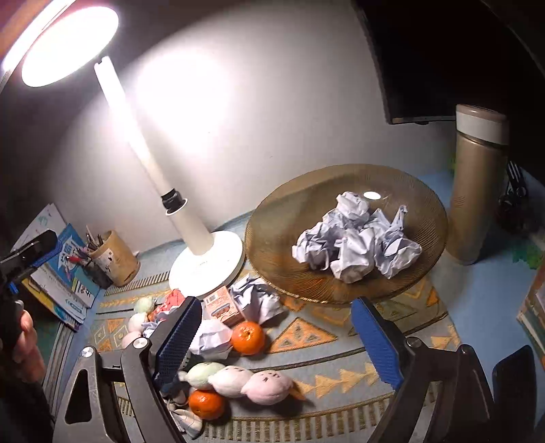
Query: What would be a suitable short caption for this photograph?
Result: Cluttered desk beneath a bright lamp
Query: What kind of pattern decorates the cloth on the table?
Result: Geometric bands with triangles
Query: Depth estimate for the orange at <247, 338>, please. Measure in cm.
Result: 21.5 cm
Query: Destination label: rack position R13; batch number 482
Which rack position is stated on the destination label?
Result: The stated rack position is R13.
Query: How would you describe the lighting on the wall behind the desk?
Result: Bright, overexposed glare from the lamp
